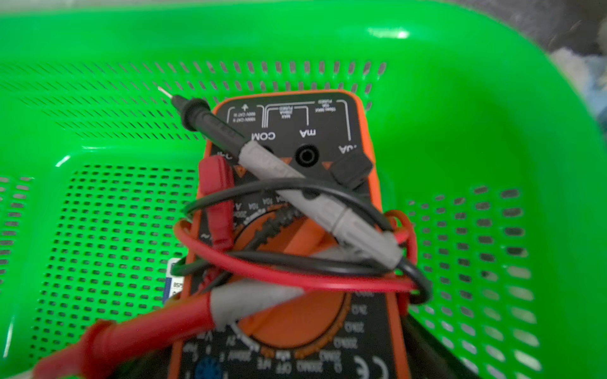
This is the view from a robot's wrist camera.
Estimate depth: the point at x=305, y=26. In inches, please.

3.7 inches

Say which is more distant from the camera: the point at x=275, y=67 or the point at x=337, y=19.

the point at x=275, y=67

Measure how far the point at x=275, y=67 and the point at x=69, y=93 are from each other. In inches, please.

5.7 inches

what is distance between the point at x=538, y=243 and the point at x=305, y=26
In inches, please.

4.8 inches

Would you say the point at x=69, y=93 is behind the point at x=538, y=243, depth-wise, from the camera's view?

yes

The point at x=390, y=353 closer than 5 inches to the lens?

yes

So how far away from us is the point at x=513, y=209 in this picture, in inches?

3.4 inches

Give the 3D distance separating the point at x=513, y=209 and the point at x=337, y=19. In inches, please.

4.1 inches

